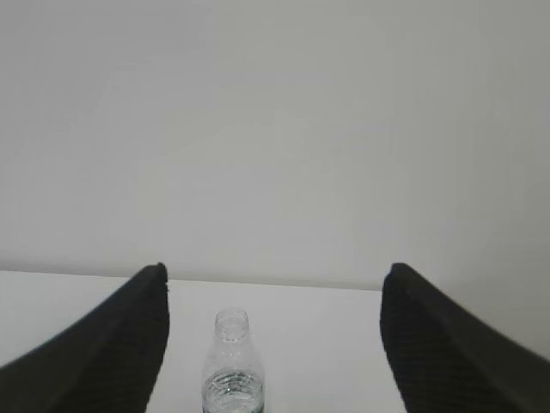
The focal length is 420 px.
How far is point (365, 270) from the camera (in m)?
0.67
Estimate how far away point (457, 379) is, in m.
0.08
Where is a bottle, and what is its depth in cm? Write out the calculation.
Position in the image: (234, 376)
Edge pixels: (205, 360), (259, 360)
Span in the image = 259 − 205 = 54 px
Real span ≈ 4.9 cm
Distance from the camera = focal length × real span / span in the image = 420 × 4.9 / 54 = 38.1 cm
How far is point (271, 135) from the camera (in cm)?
57.7
